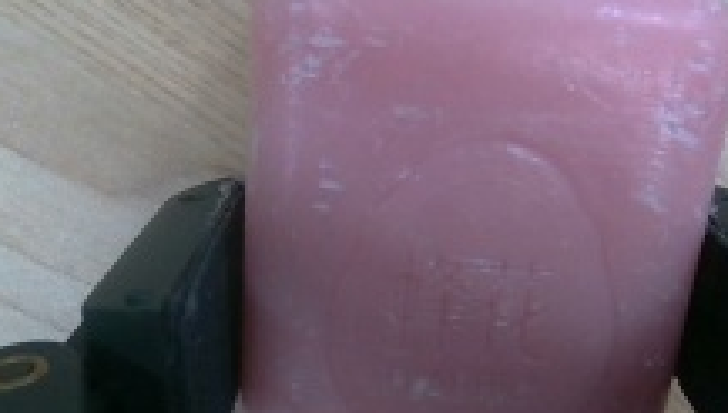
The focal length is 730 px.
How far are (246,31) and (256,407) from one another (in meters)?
0.051

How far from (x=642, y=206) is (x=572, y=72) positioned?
0.57 inches

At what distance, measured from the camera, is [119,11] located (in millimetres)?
101

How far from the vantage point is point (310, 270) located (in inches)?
2.74

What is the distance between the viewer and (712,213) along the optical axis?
8.1 cm

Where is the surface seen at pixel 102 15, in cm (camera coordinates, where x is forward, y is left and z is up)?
(10.1, 3.5, 2.6)

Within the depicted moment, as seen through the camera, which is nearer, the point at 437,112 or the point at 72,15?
the point at 437,112

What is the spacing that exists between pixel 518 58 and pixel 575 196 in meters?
0.014

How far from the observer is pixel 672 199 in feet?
0.217

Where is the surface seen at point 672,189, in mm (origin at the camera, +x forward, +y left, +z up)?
(66, -29, 2)

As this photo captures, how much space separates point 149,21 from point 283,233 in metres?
0.047

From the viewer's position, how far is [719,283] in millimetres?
75

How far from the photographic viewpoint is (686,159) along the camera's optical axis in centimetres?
6.5

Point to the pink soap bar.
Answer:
(481, 260)

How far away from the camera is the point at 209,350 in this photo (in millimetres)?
73

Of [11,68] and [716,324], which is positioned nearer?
[716,324]

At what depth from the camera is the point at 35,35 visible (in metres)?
0.102
